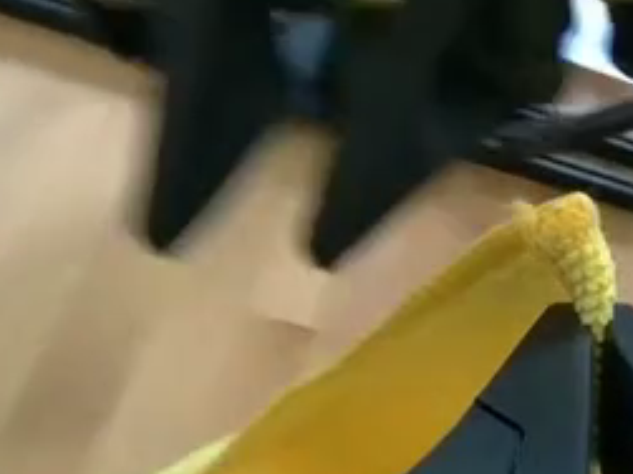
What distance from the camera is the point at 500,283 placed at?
11.4 cm

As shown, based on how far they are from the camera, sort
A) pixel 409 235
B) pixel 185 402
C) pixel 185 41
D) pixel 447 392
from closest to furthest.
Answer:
pixel 447 392, pixel 185 41, pixel 185 402, pixel 409 235

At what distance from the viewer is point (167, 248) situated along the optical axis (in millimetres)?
180

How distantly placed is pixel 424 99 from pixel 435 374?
66mm

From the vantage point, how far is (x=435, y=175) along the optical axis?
0.176 m

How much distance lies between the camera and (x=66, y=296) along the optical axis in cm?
52.8

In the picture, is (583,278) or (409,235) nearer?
(583,278)

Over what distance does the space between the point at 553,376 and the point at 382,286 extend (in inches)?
19.40

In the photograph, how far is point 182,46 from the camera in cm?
19.2

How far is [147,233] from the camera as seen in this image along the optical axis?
0.179 m

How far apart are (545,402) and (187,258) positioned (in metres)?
0.495

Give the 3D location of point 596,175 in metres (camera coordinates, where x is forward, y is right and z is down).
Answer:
(0.657, 0.234, -0.051)

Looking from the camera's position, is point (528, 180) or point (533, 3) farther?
point (528, 180)

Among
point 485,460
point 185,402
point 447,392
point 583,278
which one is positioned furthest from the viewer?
point 185,402

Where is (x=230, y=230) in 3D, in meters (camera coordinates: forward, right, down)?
(0.576, -0.053, -0.005)

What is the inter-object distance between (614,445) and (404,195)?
3.65 inches

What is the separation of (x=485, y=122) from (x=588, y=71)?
2.024 feet

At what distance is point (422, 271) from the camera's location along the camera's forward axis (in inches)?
22.92

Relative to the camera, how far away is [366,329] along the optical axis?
0.546m

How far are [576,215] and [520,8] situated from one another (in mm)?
88

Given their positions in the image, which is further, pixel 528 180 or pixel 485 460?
pixel 528 180

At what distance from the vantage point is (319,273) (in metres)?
0.567

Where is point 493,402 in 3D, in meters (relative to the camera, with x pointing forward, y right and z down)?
(0.074, 0.016, 0.015)
